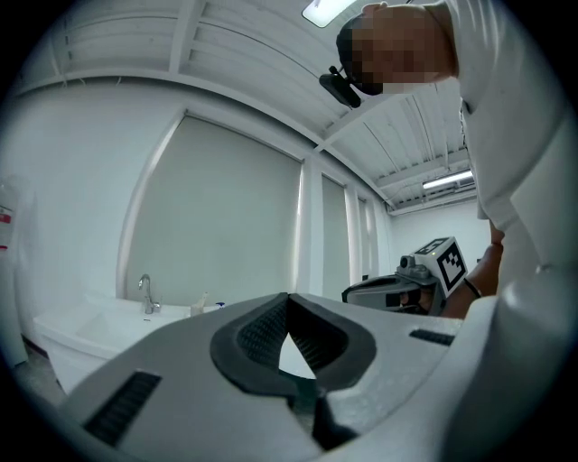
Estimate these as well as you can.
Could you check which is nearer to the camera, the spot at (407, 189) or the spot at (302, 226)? The spot at (302, 226) is in front.
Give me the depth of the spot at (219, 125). It's 1.26m away.
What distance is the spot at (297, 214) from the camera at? Estimated at 1.68m.
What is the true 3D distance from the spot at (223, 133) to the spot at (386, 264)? I'd say 3.54m.
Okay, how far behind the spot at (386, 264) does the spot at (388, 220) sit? Looks like 0.52m.
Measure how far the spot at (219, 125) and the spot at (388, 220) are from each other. That's roughly 3.89m.
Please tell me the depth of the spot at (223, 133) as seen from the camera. Close to 1.28m.
